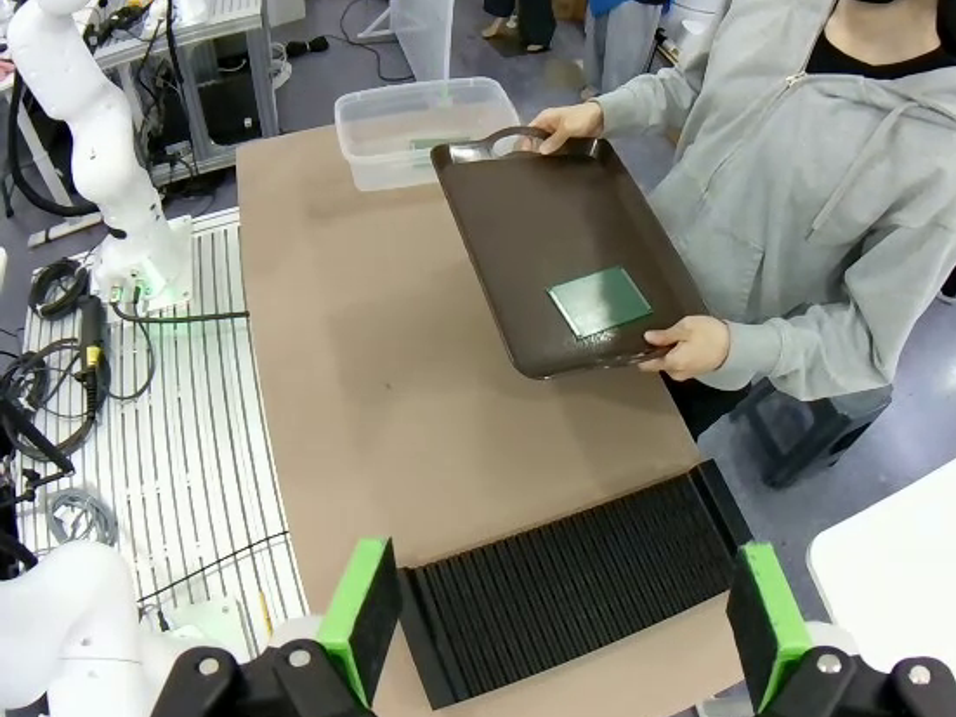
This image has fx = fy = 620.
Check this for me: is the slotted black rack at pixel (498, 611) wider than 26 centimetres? no
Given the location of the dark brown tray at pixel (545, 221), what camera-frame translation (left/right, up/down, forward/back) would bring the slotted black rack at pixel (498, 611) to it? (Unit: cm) right 5.7 centimetres, up 50.9 centimetres, forward 10.1 centimetres
